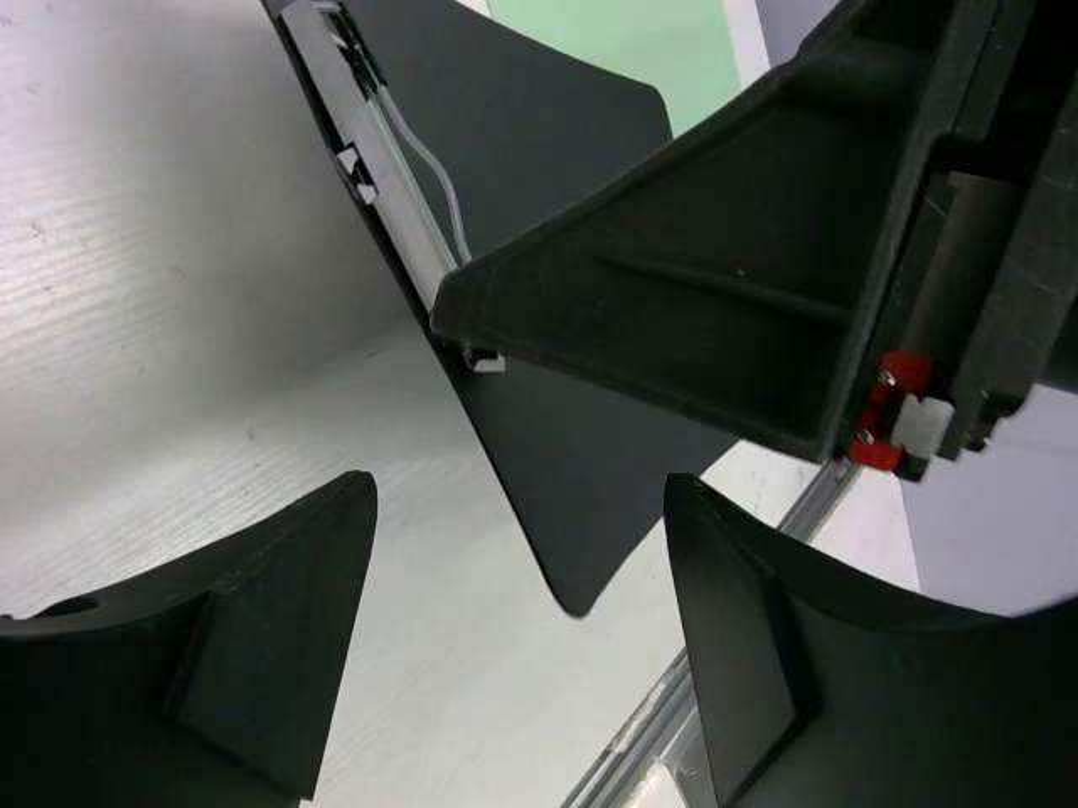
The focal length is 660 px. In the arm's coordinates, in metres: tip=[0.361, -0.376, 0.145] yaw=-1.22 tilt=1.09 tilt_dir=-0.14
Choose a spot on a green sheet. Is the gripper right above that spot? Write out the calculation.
Green sheet: pixel (671, 46)
Where the gripper would land: (281, 459)
Gap right in the image ≈ 0.239 m
Gap up in the image ≈ 0.252 m
Image right, in the arm's axes = (cos(yaw), sin(yaw)) = (cos(-1.22), sin(-1.22)) = (0.344, -0.939)
Image up, in the arm's axes = (-sin(yaw), cos(yaw)) = (0.939, 0.344)
Move = gap right × image right + gap up × image up = 0.239 × (0.344, -0.939) + 0.252 × (0.939, 0.344) = (0.319, -0.138) m
Goal = tip + move = (0.361, -0.376) + (0.319, -0.138) = (0.680, -0.514) m
Length of the move = √(0.319² + (-0.138)²) = 0.348 m
Lined up (within 0.02 m)? 0.348 ≥ 0.02, so no
